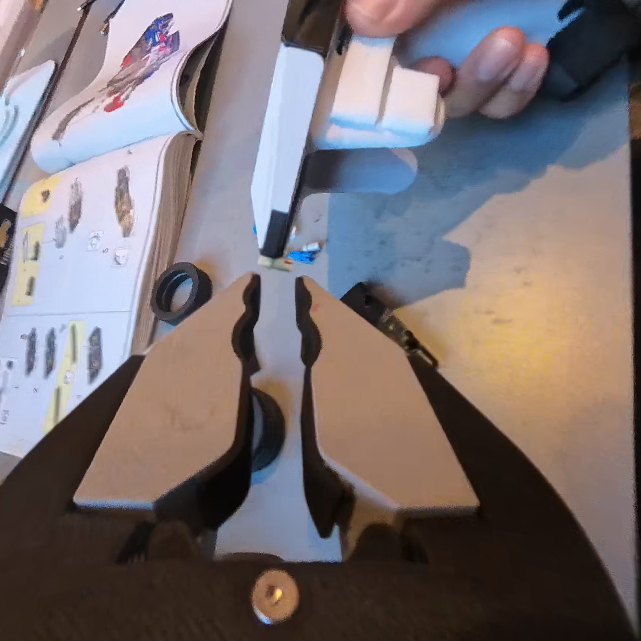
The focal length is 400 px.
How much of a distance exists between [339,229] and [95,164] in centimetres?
23.8

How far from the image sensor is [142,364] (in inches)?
3.48

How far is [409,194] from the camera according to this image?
223 millimetres

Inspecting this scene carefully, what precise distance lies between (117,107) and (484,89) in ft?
0.96

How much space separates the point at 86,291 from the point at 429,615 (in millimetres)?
310

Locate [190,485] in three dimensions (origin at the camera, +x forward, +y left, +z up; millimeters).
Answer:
(65, 22, -27)

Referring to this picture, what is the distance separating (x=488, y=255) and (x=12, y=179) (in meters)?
0.55

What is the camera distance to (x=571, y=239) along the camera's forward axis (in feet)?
0.60

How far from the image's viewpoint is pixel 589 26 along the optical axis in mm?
160

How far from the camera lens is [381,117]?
0.14m

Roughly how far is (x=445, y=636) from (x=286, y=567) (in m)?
0.02

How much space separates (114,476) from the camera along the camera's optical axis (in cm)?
6.5

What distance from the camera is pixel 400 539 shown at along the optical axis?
64mm

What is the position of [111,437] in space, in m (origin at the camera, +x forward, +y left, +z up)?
(0.071, 0.039, -0.022)

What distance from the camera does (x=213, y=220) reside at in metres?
0.28

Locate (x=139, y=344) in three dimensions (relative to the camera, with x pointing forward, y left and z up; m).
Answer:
(0.259, 0.124, -0.016)

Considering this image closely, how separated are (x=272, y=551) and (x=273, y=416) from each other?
0.205 feet

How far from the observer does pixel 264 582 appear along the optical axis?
0.169 feet
